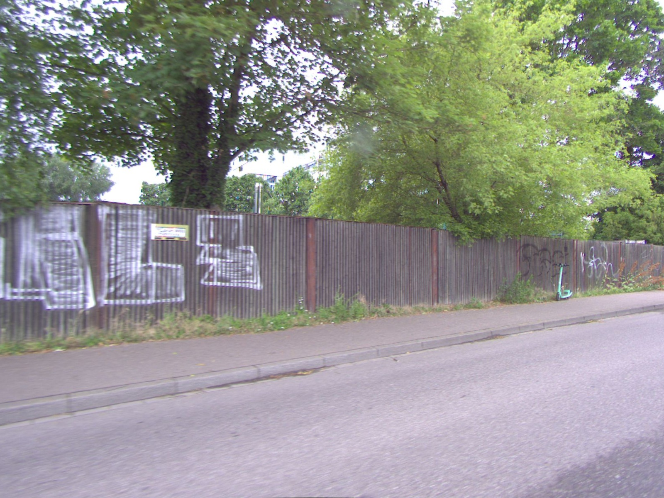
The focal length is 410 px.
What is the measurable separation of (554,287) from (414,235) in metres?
6.03

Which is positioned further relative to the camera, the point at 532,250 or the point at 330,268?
the point at 532,250

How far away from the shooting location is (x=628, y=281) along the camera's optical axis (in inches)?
727

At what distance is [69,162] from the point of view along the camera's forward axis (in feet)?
29.0

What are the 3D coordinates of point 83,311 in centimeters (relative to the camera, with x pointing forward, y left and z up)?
(595, 370, -89)

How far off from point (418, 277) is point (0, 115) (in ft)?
29.0

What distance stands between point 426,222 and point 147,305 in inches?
287

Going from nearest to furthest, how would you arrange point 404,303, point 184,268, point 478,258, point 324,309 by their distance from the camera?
point 184,268 < point 324,309 < point 404,303 < point 478,258

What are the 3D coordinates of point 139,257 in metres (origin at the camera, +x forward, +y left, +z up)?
(6.50, 3.12, -0.12)

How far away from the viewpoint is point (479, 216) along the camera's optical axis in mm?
11947

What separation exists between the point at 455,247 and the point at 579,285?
782 cm

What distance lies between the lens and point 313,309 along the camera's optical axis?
8510 mm

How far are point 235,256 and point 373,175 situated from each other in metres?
5.68

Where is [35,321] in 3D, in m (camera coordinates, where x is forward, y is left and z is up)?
(5.72, 4.27, -1.00)

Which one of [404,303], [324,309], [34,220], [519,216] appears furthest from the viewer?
[519,216]

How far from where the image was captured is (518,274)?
44.1 feet

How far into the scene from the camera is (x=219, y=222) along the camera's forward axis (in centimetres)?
730

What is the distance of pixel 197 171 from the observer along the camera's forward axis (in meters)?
7.99

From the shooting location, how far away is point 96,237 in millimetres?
6160

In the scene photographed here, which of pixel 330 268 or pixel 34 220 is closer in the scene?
pixel 34 220

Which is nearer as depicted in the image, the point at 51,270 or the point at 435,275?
the point at 51,270

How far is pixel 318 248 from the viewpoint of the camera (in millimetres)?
8634

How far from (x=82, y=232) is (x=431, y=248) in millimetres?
8094
